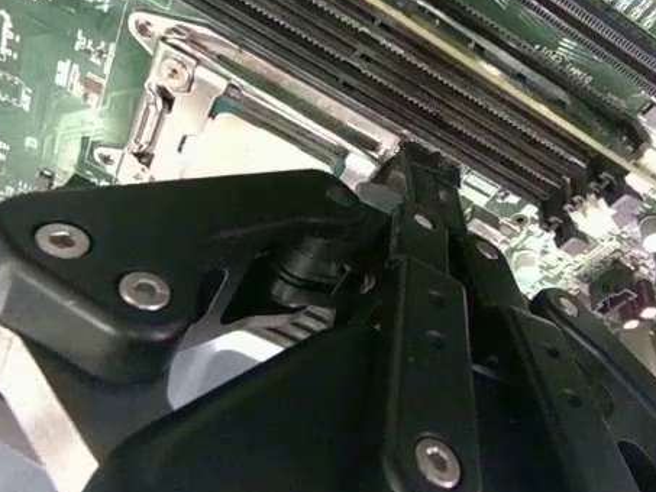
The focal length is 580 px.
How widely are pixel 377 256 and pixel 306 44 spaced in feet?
0.229

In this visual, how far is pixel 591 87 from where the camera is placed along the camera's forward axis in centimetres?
14.4

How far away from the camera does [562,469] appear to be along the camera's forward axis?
6.9cm

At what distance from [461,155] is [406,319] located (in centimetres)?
9.3

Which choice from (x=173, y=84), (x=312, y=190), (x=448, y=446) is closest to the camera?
(x=448, y=446)

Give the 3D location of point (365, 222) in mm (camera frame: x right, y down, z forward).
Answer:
(8, -5, 116)

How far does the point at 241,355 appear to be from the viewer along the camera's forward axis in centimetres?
24.7

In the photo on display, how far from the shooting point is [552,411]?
76mm

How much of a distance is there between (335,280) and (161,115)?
9.3 cm

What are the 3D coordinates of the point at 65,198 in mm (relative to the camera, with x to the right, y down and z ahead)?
(-34, -6, 78)

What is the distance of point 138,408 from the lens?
71 millimetres

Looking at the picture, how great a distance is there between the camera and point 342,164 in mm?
173

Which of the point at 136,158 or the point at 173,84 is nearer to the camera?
the point at 173,84

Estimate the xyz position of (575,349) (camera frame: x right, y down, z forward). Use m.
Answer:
(0.047, 0.020, 0.106)

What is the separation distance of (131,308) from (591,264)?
0.533 ft

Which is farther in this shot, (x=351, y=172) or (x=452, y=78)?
(x=351, y=172)

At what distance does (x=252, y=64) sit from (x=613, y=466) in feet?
0.436

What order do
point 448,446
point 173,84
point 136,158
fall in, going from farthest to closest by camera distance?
point 136,158, point 173,84, point 448,446

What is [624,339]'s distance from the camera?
0.204 m

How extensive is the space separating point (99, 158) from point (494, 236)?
0.135 meters

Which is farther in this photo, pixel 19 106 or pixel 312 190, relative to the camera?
pixel 19 106

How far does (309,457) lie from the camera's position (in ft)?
0.217

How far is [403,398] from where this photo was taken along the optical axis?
0.069 m
